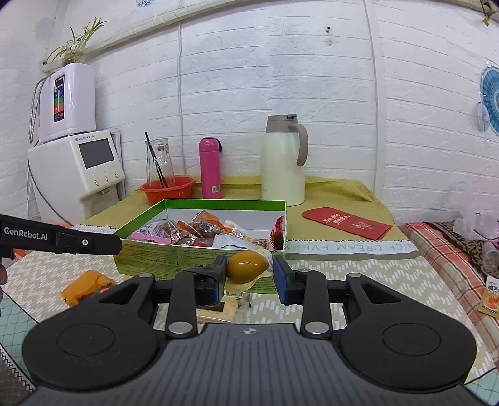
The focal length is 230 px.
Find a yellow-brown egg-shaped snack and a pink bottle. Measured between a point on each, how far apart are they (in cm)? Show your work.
Yellow-brown egg-shaped snack: at (245, 265), depth ≈ 12.8 cm
Pink bottle: at (210, 147), depth ≈ 70.9 cm
Difference in the image plane ≈ 24.3 cm
Depth difference = 70.9 - 12.8 = 58.1 cm
Distance = √(difference in the image plane² + depth difference²) = √(24.3² + 58.1²) = 63.0 cm
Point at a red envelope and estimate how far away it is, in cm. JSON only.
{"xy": [336, 219], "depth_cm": 55.6}
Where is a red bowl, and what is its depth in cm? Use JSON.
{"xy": [182, 188], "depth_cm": 69.9}
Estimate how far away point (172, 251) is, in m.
0.312
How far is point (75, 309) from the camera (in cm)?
5.2
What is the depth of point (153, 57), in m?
0.720
